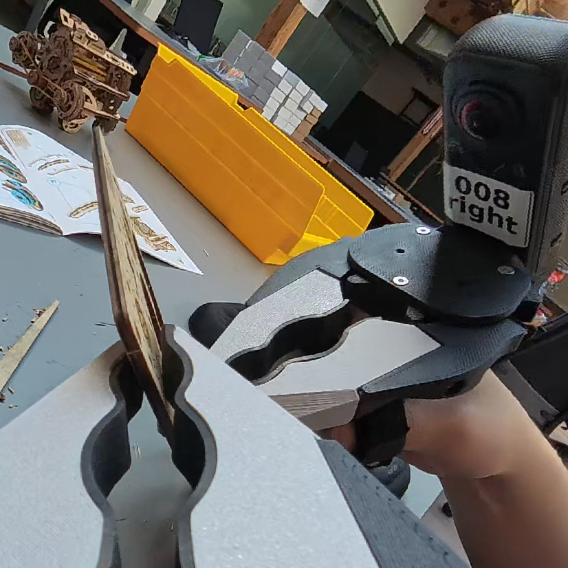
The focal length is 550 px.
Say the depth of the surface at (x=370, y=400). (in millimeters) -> 200 millimeters.
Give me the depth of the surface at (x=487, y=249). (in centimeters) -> It's 26.5 centimeters away.
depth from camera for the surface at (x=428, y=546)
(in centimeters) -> Estimated at 7.7 centimeters.
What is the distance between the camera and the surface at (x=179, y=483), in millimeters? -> 237 millimeters, roughly.
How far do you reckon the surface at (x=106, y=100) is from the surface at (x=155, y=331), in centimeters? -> Best guess: 50.2 centimeters.
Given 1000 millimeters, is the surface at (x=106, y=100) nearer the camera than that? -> Yes
